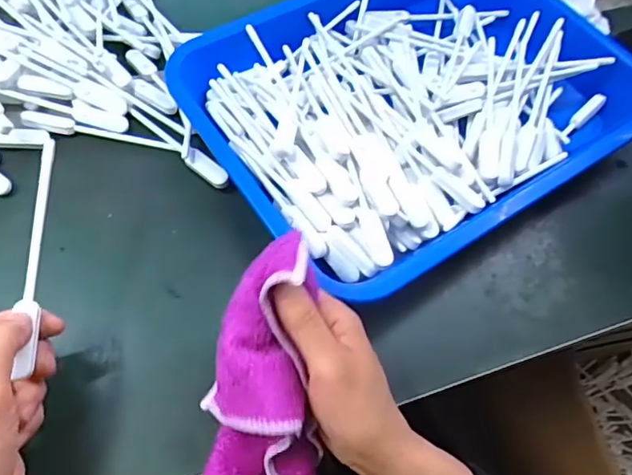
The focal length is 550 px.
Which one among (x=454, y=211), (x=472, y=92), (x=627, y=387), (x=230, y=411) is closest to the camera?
(x=230, y=411)

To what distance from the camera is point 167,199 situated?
426mm

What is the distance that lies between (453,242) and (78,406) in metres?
0.279

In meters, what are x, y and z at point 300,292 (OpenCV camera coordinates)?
(-0.009, 0.032, 0.319)

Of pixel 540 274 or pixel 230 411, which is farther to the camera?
pixel 540 274

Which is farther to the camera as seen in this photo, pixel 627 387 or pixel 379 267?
pixel 627 387

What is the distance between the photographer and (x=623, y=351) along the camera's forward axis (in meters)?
1.050

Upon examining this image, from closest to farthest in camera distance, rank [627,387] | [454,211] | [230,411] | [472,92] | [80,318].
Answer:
[230,411] < [80,318] < [454,211] < [472,92] < [627,387]

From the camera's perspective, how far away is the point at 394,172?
17.10 inches

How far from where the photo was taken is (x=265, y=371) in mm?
304

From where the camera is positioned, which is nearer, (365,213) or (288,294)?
(288,294)

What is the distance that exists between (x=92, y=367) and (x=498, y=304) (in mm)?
297

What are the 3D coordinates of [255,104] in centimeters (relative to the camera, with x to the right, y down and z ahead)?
(-5.0, -11.0, 45.0)

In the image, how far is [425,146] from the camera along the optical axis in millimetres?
447

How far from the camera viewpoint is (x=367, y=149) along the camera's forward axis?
0.428m

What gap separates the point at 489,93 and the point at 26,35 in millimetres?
393

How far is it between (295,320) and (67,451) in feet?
0.571

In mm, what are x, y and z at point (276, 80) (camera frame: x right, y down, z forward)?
(-34, -134, 465)

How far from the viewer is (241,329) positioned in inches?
12.25

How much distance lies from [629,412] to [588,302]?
719 mm

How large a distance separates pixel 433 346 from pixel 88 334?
245 millimetres

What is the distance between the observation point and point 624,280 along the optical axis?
18.22 inches

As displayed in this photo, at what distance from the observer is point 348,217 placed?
1.334 ft
